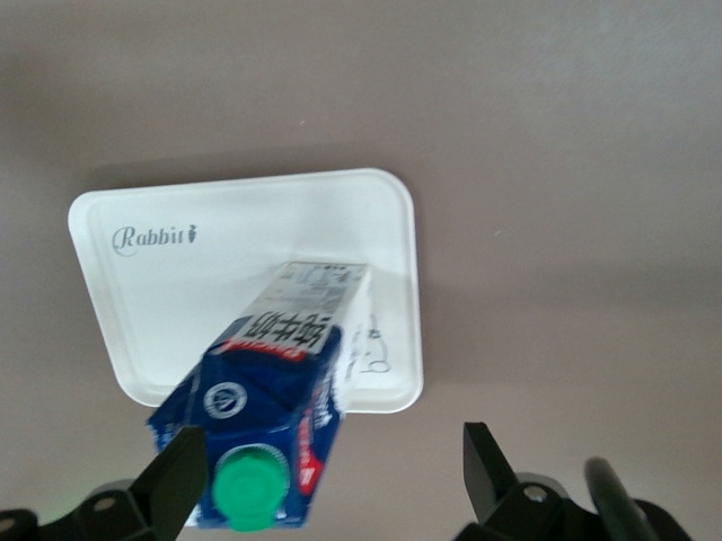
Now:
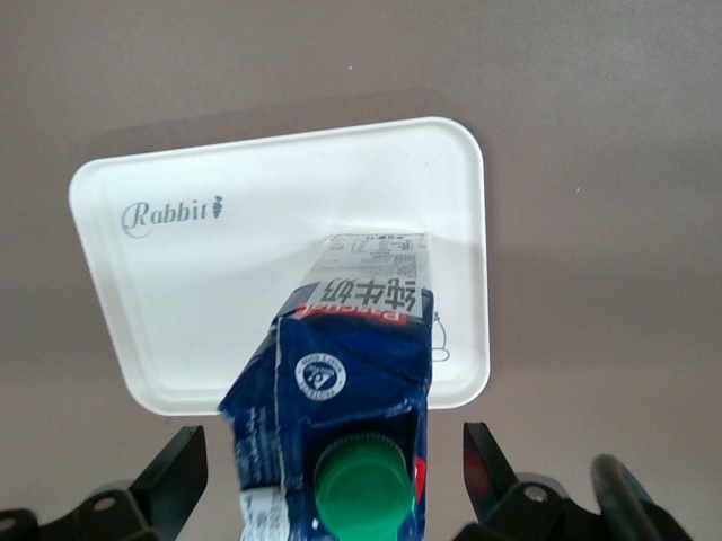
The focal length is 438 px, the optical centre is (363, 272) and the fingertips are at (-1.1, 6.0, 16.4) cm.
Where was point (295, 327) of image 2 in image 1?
[212, 361]
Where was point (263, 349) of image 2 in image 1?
[189, 376]
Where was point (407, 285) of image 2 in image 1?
[322, 322]
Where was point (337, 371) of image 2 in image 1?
[240, 396]
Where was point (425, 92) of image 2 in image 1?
[365, 146]
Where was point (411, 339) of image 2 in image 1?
[300, 373]
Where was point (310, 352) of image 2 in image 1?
[222, 381]
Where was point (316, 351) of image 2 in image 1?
[227, 380]
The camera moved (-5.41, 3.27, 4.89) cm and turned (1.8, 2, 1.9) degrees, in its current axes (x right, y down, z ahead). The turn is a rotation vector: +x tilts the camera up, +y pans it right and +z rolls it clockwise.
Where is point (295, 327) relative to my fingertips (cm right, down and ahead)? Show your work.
Same point in image 1: (212, 361)
Lens distortion: small
Corrected for the turn = (212, 361) rotated by (-1.8, -2, -1.9) degrees = (197, 382)
Disparity in x = 197 − 295 = -98 px
Pixels from centre = 197 − 363 = -166 px
Depth = (focal length × move right − pixels from centre × move ahead) / disparity = (438 × (-5.41) − (-166) × 4.89) / (-98) = (-2369.58 − (-811.74)) / (-98) = -1557.84 / (-98) = 15.9 cm
Right of the camera = (x − centre x) × depth / focal length = (295 − 363) × 15.9 / 438 = -2.5 cm
Down from the camera = (y − centre y) × depth / focal length = (327 − 272) × 15.9 / 438 = 2.0 cm
From the fingertips = (right, down, depth) − fingertips = (-2.5, 2.0, 15.9) − (-1.1, 6.0, 16.4) = (-1.4, -4.0, -0.5) cm
Between the fingers? no
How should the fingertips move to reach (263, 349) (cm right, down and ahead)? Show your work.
Same point in image 1: (189, 376)
Lens distortion: small
Corrected for the turn = (189, 376) rotated by (-1.8, -2, -1.9) degrees = (173, 398)
Disparity in x = 173 − 263 = -90 px
Pixels from centre = 173 − 363 = -190 px
Depth = (focal length × move right − pixels from centre × move ahead) / disparity = (438 × (-5.41) − (-190) × 4.89) / (-90) = (-2369.58 − (-929.1)) / (-90) = -1440.48 / (-90) = 16.0 cm
Right of the camera = (x − centre x) × depth / focal length = (263 − 363) × 16.0 / 438 = -3.7 cm
Down from the camera = (y − centre y) × depth / focal length = (349 − 272) × 16.0 / 438 = 2.8 cm
From the fingertips = (right, down, depth) − fingertips = (-3.7, 2.8, 16.0) − (-1.1, 6.0, 16.4) = (-2.6, -3.2, -0.4) cm
Between the fingers? no
